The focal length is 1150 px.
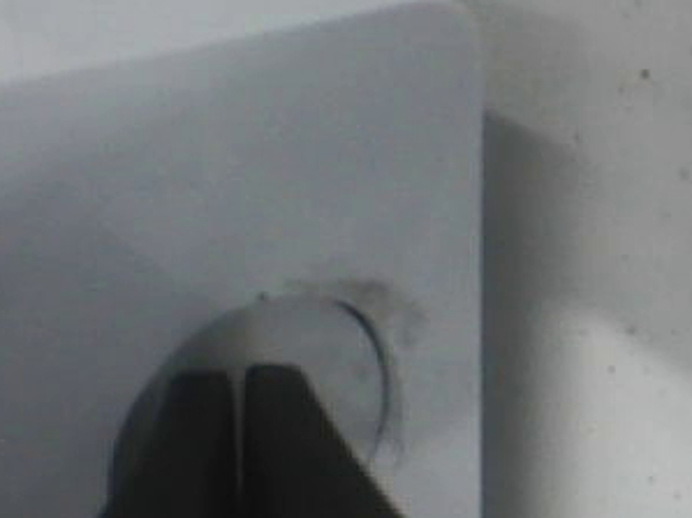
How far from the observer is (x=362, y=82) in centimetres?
11.4

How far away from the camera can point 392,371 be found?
0.13 meters

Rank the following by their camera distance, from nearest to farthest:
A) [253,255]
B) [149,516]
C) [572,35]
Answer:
[149,516]
[253,255]
[572,35]

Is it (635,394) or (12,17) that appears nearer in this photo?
(12,17)

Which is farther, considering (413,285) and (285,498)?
(413,285)

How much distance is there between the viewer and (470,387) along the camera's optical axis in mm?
137

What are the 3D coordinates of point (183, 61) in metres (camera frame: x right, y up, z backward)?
(-0.015, 0.018, -0.106)

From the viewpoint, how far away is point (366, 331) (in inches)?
4.94

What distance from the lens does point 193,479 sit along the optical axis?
0.317 ft

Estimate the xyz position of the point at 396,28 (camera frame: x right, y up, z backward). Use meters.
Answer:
(0.005, 0.023, -0.116)

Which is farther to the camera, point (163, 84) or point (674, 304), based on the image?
point (674, 304)

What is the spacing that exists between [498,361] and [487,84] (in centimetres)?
3.8

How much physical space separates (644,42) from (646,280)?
2.7cm

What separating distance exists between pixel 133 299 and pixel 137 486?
20 mm

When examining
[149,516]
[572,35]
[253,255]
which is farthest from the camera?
[572,35]

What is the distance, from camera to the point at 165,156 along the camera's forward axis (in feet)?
0.34

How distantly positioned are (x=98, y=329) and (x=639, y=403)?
0.217 ft

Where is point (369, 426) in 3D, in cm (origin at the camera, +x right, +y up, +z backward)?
(0.2, -1.8, -13.0)

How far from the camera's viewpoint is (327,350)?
123mm

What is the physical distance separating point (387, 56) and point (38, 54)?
0.04m

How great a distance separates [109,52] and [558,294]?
6.8 cm

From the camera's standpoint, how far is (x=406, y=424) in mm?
133

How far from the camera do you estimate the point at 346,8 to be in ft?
0.38
